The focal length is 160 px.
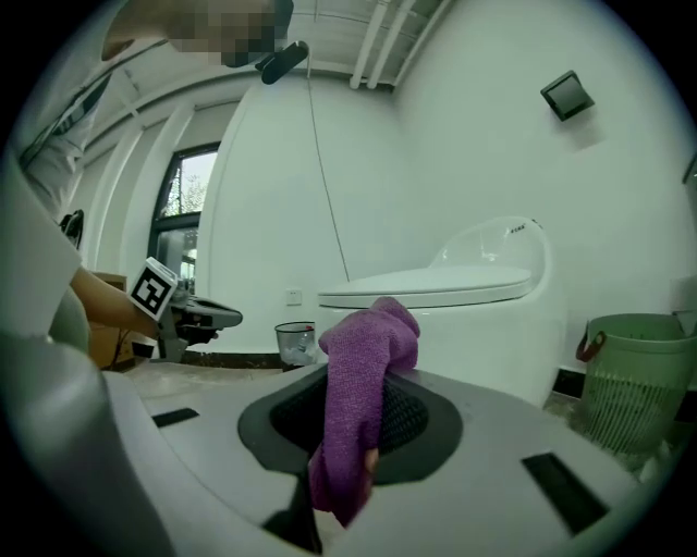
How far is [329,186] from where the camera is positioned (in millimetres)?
1040

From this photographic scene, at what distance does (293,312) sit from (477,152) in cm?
139.9

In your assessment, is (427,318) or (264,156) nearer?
(427,318)

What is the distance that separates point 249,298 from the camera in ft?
2.926

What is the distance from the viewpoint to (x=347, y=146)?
1.099 m

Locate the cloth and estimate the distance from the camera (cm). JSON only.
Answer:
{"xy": [358, 391], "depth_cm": 7.6}

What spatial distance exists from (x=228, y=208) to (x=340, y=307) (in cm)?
116.4

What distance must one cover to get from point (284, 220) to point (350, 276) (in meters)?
0.549

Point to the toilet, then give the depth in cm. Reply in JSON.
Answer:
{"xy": [479, 309], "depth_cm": 15.2}

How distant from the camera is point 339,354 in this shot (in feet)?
0.284

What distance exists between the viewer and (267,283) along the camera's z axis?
3.019ft

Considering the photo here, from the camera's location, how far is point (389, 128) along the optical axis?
1.210 m

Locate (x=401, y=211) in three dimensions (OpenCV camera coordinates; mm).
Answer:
(381, -506, 1137)

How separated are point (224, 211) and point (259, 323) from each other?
769mm

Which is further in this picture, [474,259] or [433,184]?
[433,184]

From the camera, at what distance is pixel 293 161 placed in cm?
100.1

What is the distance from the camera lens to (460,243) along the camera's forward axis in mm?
519

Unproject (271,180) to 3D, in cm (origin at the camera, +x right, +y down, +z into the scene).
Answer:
(-53.3, -68.3, 96.2)
